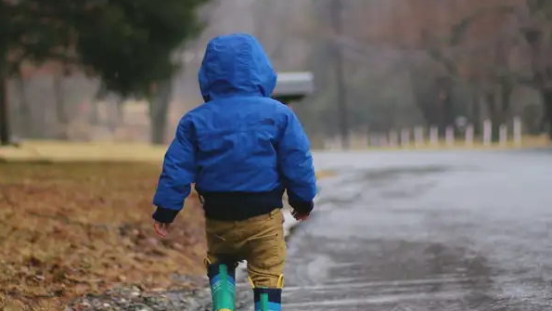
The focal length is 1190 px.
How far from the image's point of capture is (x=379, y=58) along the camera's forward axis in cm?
6756

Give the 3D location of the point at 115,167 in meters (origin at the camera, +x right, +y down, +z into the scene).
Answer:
(-3.10, 0.23, 23.03)

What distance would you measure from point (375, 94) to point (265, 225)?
223 ft

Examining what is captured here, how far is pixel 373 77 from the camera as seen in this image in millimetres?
73802

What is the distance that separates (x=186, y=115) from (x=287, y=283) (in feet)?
11.1

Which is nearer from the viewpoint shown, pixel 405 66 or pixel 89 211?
pixel 89 211

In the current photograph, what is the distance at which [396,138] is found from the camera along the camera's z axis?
63524mm

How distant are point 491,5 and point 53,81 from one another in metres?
31.9

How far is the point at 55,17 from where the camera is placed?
2564 cm

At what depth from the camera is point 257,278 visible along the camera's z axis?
6.51 meters

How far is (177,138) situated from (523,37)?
150 feet

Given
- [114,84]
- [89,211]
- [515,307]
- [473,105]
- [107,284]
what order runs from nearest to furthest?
[515,307]
[107,284]
[89,211]
[114,84]
[473,105]

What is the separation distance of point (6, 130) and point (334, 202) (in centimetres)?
1782

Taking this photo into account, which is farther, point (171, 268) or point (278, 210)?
point (171, 268)

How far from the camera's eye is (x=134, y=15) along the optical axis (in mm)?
24663

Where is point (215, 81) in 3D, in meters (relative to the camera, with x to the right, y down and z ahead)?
(-0.33, -0.41, 6.53)

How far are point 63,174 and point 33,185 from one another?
3.66m

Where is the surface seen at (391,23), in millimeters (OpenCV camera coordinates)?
(5555, -6314, 57586)

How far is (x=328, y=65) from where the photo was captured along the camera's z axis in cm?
7643

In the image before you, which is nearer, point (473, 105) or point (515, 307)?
point (515, 307)

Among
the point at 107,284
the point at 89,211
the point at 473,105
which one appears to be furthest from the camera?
the point at 473,105

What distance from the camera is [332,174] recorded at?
2529cm

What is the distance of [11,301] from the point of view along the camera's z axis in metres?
7.90
